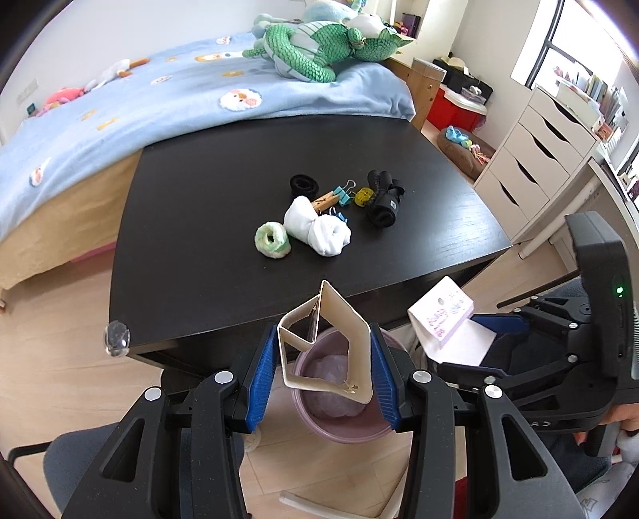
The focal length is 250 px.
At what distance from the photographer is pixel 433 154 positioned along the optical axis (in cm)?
42.6

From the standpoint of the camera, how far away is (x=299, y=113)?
421mm

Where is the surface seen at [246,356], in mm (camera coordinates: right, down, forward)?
(-32, 36, 95)

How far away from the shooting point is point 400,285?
0.890 feet

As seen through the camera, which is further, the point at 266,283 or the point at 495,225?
the point at 495,225

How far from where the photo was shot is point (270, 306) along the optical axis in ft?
0.758

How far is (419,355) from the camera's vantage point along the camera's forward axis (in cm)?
54.7

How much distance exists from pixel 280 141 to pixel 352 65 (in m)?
0.382

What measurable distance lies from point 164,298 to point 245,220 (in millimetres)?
129

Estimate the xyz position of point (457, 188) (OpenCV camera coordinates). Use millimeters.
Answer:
(242, -148, 378)

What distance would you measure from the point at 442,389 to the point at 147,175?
440 mm

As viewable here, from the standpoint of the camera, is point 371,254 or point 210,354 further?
point 210,354

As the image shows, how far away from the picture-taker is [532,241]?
80.9cm

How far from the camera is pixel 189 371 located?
1.254 feet

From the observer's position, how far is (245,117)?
15.13 inches

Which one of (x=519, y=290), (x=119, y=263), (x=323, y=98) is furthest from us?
(x=519, y=290)

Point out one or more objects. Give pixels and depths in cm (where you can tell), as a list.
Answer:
- worktop (240, 191): 29.9 cm
- pink bin (339, 422): 45.0 cm
- empty white carton (326, 343)

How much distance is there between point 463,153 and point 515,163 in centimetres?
38.4
